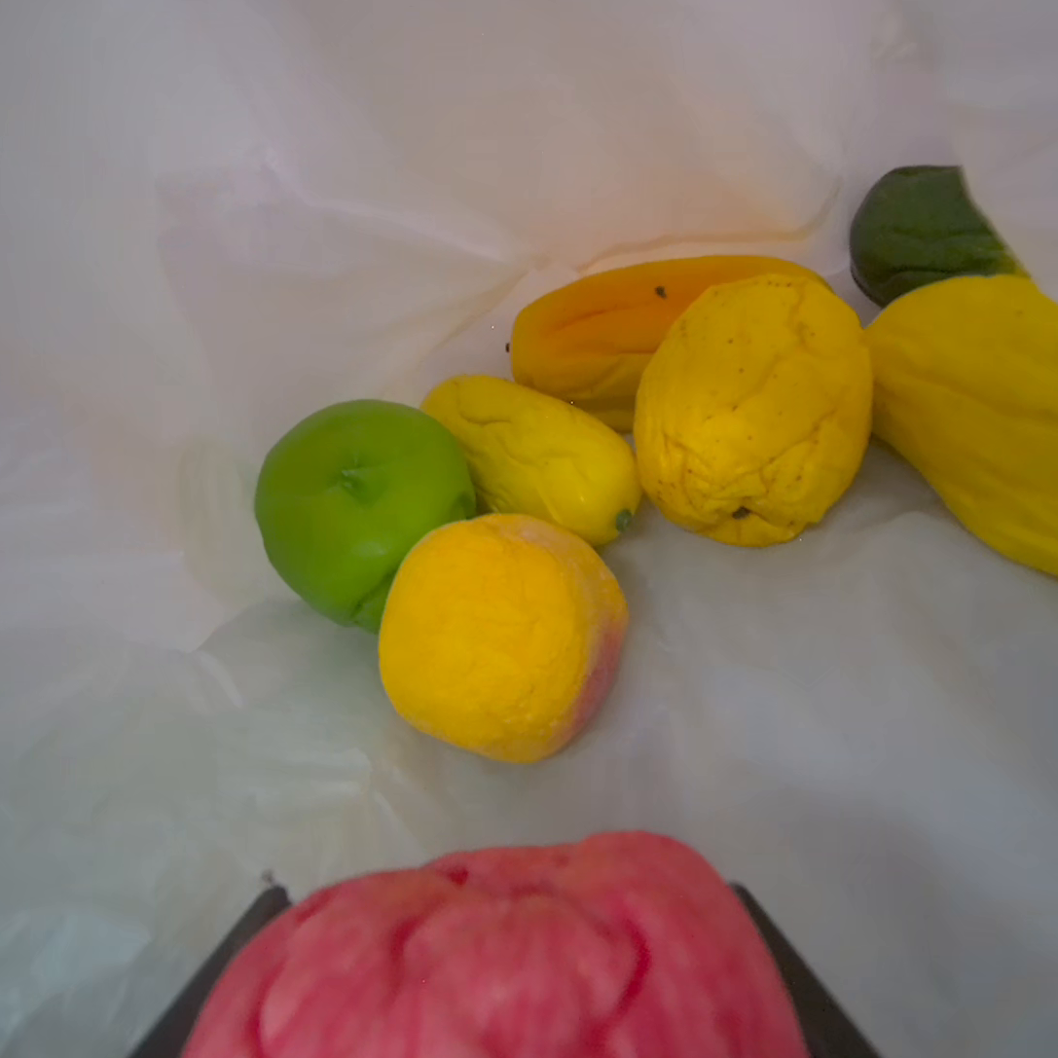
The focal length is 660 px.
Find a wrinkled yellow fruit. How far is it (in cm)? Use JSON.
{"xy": [752, 406], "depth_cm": 17.0}
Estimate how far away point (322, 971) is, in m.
0.065
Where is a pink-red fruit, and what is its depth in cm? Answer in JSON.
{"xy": [494, 1000], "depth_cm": 6.1}
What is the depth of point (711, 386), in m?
0.176
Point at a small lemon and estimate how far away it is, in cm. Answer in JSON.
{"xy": [533, 455], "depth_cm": 20.3}
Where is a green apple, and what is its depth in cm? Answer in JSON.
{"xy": [358, 503], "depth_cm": 19.3}
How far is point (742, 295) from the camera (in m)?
0.184
